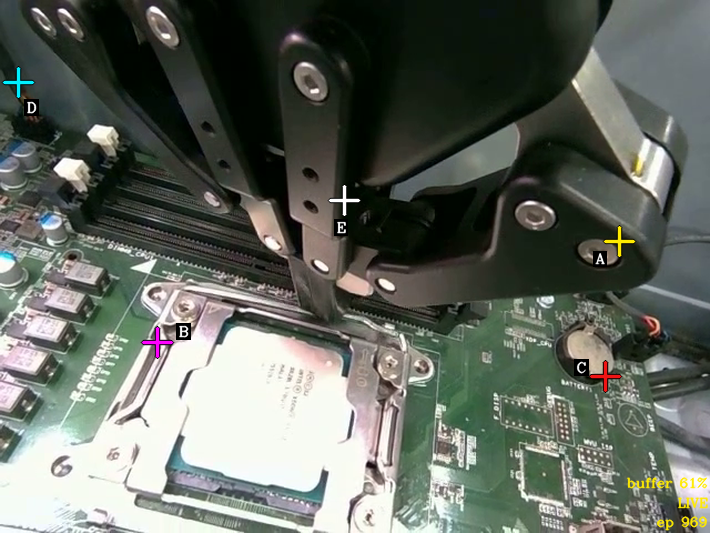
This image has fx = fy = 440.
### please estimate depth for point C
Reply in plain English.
It's roughly 16.8 centimetres from the lens.

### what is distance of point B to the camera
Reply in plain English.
Somewhere near 13.7 centimetres.

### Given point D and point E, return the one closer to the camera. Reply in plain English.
Should be point E.

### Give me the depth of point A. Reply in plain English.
Looks like 6.9 centimetres.

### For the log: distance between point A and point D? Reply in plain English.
Roughly 20.7 centimetres in a straight line.

